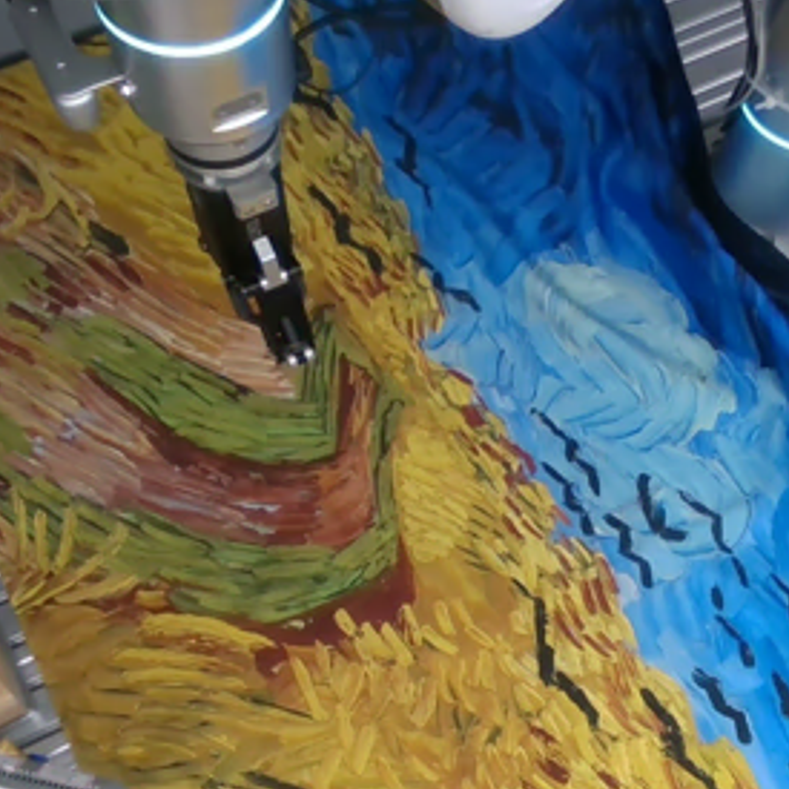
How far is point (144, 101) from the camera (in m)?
0.724
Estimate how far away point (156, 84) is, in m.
0.705
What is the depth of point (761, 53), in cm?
104.3
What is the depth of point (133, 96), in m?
0.730
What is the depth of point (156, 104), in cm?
71.9
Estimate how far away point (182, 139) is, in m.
0.739
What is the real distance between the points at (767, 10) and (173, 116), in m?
0.523
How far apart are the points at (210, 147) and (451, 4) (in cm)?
18.0
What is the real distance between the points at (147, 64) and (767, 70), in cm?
53.9
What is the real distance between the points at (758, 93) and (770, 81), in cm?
2.2
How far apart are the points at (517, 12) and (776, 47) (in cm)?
44.2
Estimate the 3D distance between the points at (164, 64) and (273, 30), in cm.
6.3
